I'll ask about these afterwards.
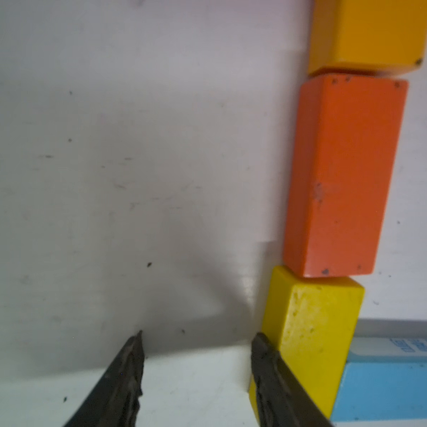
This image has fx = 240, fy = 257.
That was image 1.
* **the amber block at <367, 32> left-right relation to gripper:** right
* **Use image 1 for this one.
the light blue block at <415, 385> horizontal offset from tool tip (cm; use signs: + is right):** 9.2
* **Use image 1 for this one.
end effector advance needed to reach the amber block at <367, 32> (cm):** 1.7
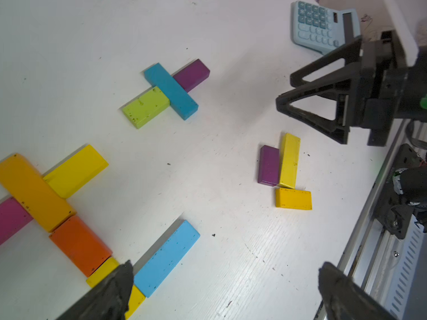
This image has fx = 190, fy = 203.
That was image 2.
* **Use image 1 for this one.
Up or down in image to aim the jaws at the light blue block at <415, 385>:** down
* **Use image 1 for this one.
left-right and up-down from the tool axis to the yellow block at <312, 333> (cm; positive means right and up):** [4.1, 1.2]
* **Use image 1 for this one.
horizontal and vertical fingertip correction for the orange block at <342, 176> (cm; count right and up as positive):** [4.5, 6.3]
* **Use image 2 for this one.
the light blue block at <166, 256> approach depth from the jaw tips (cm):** 9.9
